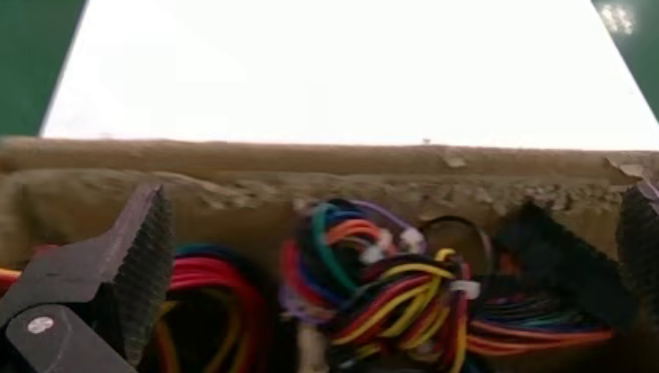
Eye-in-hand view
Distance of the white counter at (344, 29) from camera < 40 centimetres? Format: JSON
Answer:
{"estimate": false}
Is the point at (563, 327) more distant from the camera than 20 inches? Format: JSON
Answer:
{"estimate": false}
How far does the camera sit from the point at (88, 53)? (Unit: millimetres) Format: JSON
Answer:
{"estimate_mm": 688}
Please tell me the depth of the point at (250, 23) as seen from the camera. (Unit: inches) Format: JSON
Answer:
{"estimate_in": 29.2}
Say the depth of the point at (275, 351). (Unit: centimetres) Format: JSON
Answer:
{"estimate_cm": 26.2}
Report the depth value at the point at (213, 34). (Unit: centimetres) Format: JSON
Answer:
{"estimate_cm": 72.3}
